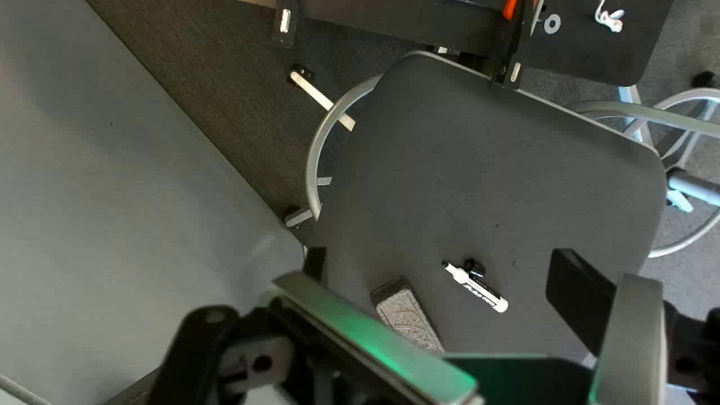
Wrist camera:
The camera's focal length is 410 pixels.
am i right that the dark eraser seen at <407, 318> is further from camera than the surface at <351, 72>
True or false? False.
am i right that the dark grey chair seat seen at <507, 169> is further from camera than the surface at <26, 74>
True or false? False.
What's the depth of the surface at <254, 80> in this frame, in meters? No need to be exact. About 1.06 meters.
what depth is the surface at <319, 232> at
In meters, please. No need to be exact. About 0.51 meters.
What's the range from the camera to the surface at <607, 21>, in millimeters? About 444 millimeters.
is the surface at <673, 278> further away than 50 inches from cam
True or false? True.
